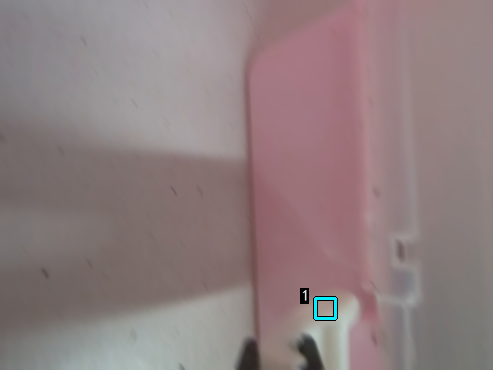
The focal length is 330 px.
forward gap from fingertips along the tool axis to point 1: 1.5 cm
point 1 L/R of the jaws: right
